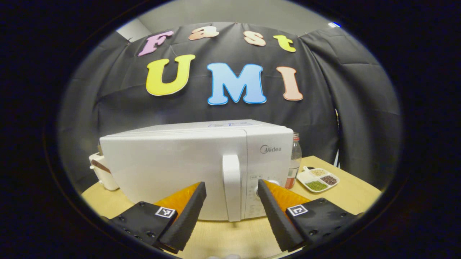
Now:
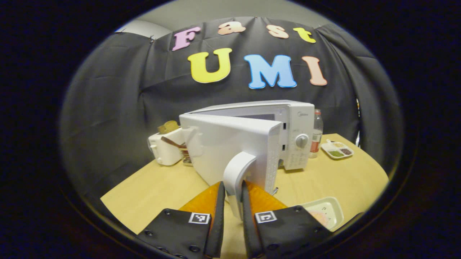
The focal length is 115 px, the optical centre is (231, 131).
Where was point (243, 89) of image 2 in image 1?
[201, 104]
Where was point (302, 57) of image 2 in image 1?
[277, 68]
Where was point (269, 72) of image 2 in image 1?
[234, 84]
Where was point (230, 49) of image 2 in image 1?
[193, 56]
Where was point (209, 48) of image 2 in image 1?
[173, 54]
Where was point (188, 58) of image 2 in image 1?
[148, 65]
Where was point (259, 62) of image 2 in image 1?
[224, 72]
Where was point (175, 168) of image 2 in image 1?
[117, 194]
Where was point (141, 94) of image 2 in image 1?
[97, 103]
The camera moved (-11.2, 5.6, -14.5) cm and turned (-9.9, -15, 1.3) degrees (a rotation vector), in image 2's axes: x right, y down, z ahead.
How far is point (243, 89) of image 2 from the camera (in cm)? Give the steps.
Same point in image 1: (201, 104)
Lens distortion: too large to triangulate
Estimated depth ≈ 76.8 cm
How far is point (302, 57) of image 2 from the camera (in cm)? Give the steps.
Same point in image 1: (277, 68)
Lens distortion: too large to triangulate
Estimated depth ≈ 62.4 cm
